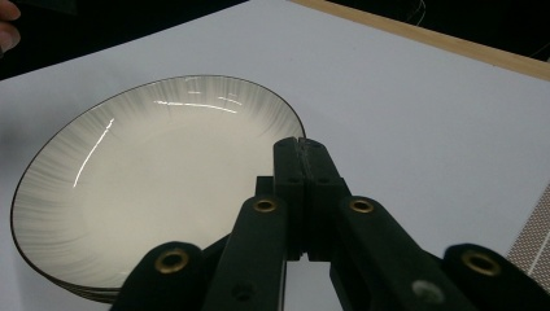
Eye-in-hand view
Answer this for the image: the top plate at (148, 175) closer to the camera than the spot at (411, 22)?
Answer: yes
Estimate, in the real 3D scene, the distance from the top plate at (148, 175) to the spot at (69, 110). Measure in cm. Reply in plain English.
Answer: That's roughly 15.2 cm.
Tell me the distance from the viewpoint to the spot at (372, 189). Measure in cm. Reply in plain English.
Answer: About 21.2 cm.
